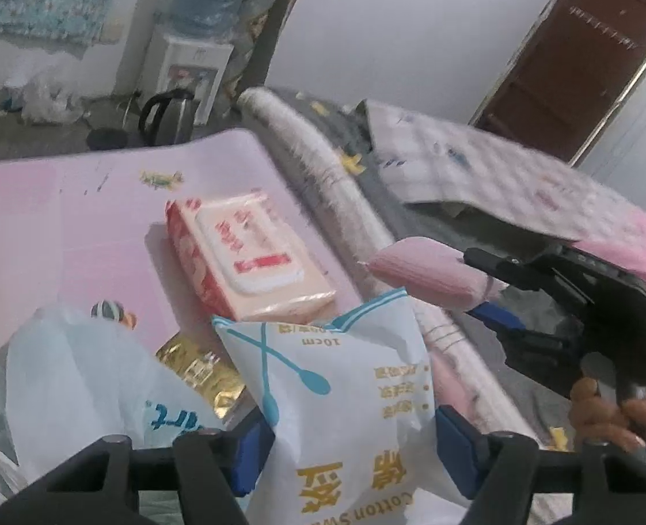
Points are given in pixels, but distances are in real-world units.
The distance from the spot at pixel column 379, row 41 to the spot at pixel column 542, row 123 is 1.204 m.
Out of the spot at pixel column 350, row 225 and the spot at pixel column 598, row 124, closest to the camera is the spot at pixel column 350, row 225.
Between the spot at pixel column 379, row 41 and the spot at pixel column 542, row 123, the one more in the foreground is the spot at pixel column 379, row 41.
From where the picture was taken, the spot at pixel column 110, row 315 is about 0.351 m away.
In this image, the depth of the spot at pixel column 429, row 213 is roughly 0.623 m.
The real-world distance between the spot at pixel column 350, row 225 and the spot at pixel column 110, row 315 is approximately 0.279 m.
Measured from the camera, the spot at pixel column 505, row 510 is 0.061 m away.
